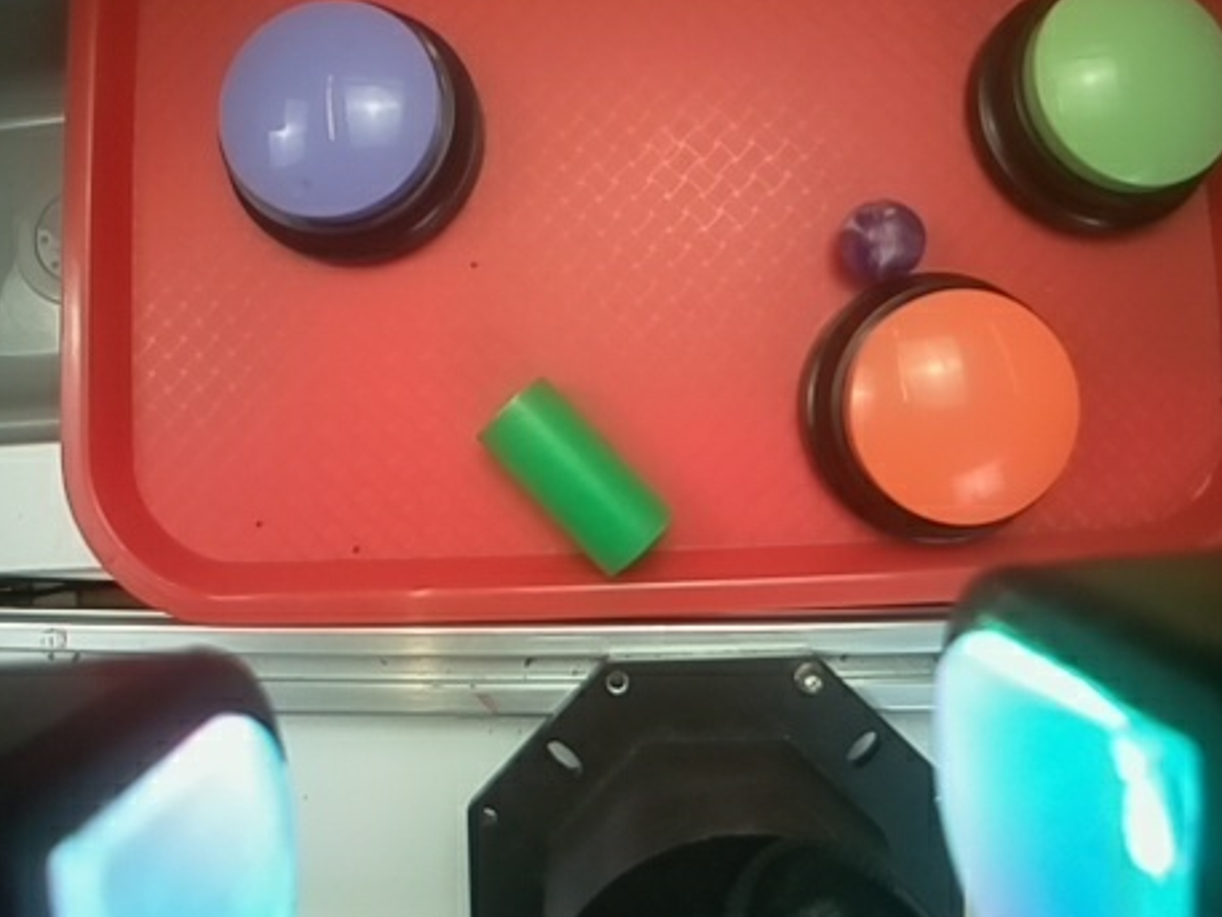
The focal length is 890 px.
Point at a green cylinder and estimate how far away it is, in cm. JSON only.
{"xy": [581, 477], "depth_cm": 27.4}
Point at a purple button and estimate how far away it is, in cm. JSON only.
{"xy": [338, 121], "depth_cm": 26.9}
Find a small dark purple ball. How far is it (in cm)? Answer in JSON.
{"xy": [883, 233], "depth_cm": 27.4}
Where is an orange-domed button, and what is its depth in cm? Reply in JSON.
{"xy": [963, 407], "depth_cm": 25.9}
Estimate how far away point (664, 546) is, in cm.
29.3
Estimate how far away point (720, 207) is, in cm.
30.1
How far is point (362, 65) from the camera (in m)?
0.27
